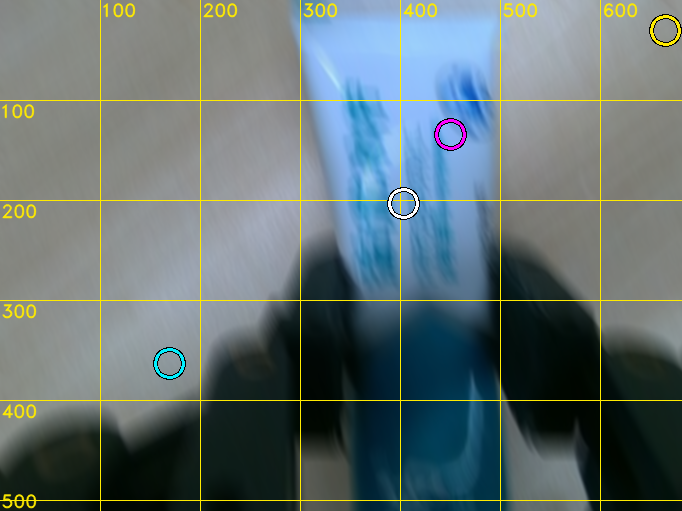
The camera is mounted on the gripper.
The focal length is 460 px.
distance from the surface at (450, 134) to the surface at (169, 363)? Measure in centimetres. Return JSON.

{"answer_cm": 8.4}

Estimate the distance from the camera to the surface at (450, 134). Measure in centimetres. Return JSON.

{"answer_cm": 7.9}

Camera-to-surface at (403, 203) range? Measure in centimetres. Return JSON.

{"answer_cm": 8.0}

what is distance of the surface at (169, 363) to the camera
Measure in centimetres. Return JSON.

{"answer_cm": 11.4}

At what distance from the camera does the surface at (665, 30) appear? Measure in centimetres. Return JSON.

{"answer_cm": 10.3}

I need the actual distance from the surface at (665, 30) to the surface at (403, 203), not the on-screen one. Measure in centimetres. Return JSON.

{"answer_cm": 8.2}

